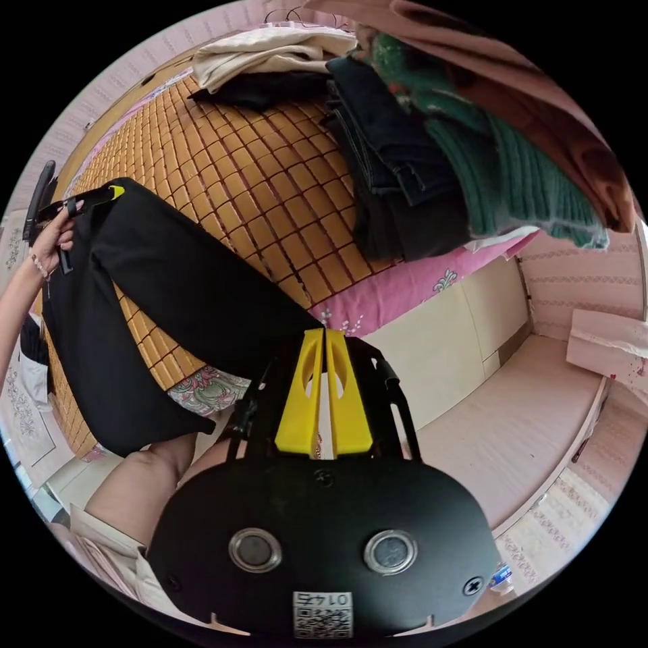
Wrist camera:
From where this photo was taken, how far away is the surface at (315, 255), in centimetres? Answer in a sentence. The estimated depth of the surface at (315, 255) from the camera is 20.9 centimetres.
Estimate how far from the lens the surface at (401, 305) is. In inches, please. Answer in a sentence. Along the camera's viewing axis, the surface at (401, 305) is 9.5 inches out.
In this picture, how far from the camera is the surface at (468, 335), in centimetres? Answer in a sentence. The surface at (468, 335) appears at a camera distance of 85.7 centimetres.
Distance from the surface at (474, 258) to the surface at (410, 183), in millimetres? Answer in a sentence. A straight line from the surface at (410, 183) to the surface at (474, 258) would be 188 millimetres long.
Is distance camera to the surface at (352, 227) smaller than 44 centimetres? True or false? true
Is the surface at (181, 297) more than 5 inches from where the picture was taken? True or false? true
